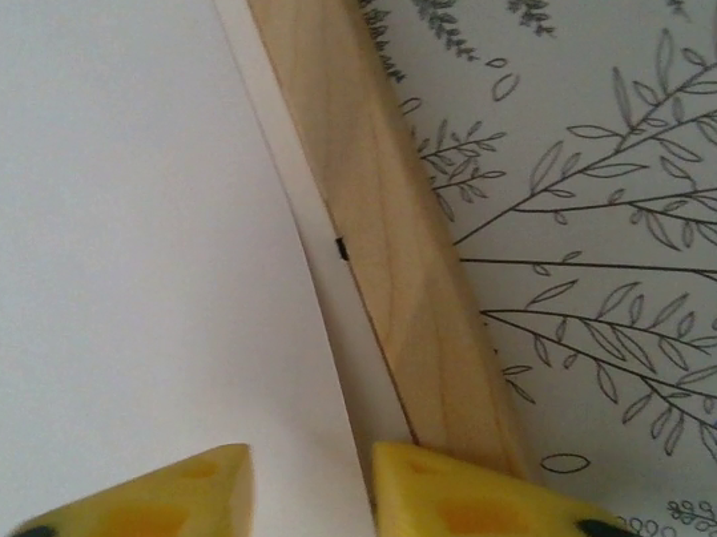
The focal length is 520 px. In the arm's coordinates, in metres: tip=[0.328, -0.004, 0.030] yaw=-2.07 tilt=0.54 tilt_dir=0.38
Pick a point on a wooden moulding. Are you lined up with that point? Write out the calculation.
Wooden moulding: at (367, 177)
Spot straight below the gripper: (346, 430)
Error right in the image ≈ 0.008 m
Error up in the image ≈ 0.051 m
Image right, in the arm's axes = (cos(yaw), sin(yaw)) = (cos(-2.07), sin(-2.07)) = (-0.479, -0.878)
Image up, in the arm's axes = (-sin(yaw), cos(yaw)) = (0.878, -0.479)
Move = error right × image right + error up × image up = 0.008 × (-0.479, -0.878) + 0.051 × (0.878, -0.479) = (0.041, -0.031) m
Target = tip + move = (0.328, -0.004) + (0.041, -0.031) = (0.369, -0.035) m
Distance to move = √(0.041² + (-0.031)²) = 0.051 m
Lined up (within 0.02 m)? 0.051 ≥ 0.02, so no
